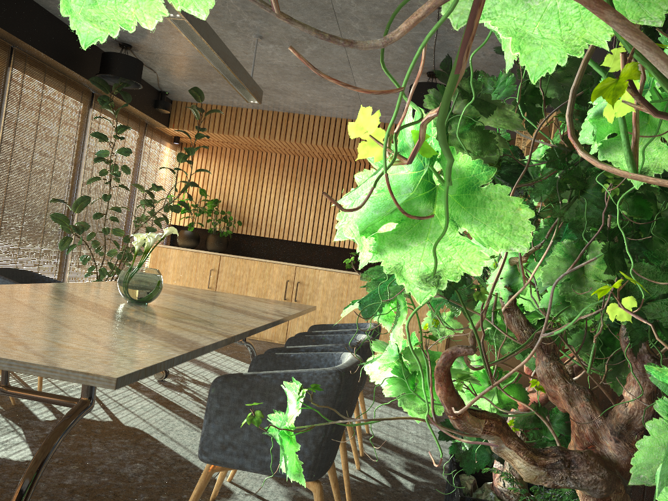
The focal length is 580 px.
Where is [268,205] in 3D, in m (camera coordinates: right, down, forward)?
(-1.11, -0.75, 9.77)

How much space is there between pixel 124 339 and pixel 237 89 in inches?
141

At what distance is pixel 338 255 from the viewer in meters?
9.78

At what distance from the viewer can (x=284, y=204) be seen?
9.73m

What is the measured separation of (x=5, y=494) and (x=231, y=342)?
135cm

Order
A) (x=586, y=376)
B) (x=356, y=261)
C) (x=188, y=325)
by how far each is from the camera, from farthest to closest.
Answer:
(x=356, y=261), (x=188, y=325), (x=586, y=376)

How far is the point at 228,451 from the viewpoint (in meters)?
2.55

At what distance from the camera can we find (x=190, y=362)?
22.0ft

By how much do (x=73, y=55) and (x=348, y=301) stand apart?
496 cm

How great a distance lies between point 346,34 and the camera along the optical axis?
17.7 ft

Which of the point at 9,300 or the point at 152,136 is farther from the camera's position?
the point at 152,136

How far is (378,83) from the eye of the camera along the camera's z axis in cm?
669

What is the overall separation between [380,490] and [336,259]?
6.29 m

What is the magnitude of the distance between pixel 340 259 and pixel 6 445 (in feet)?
21.9

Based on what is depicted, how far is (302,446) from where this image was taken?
2516 millimetres

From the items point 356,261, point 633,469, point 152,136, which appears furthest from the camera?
point 356,261

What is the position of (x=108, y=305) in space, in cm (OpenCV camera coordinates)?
(-139, 34, 357)

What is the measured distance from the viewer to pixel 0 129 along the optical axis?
18.9ft

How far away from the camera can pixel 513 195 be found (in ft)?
2.85

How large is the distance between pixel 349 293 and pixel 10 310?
6338 millimetres

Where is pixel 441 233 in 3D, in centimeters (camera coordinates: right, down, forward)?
(5, -1, 29)

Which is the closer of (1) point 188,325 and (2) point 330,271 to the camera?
(1) point 188,325

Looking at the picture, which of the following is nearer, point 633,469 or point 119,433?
point 633,469
